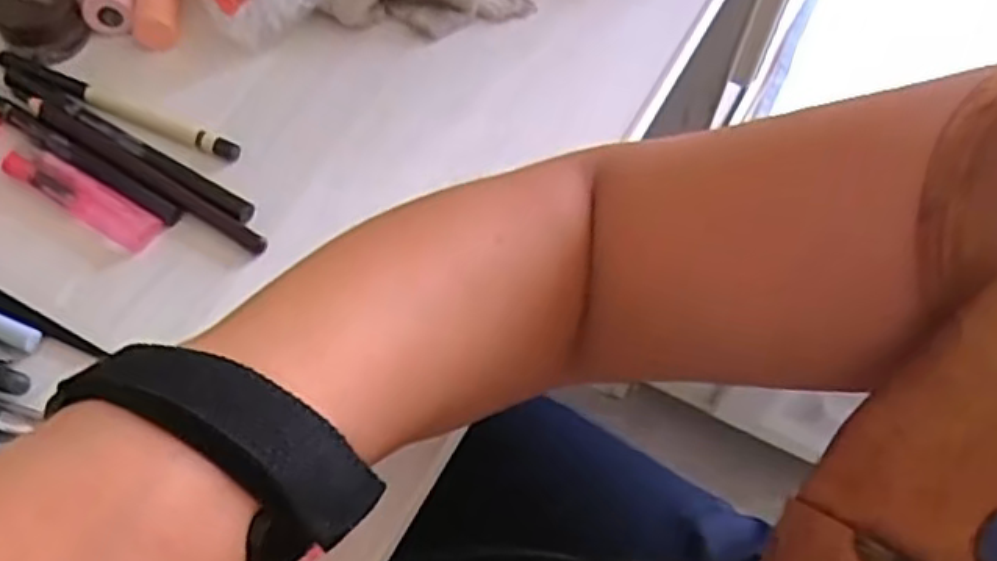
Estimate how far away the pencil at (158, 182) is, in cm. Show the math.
Opposite edges: (40, 100), (266, 248)
Physical span across the view: about 11.9 cm
Span in the image = sqrt((266 - 40)^2 + (248 - 100)^2) = 270 px
Focal length: about 880 px
Depth = focal length * physical span / span in the image = 880 * 11.9 / 270 = 38.8 cm
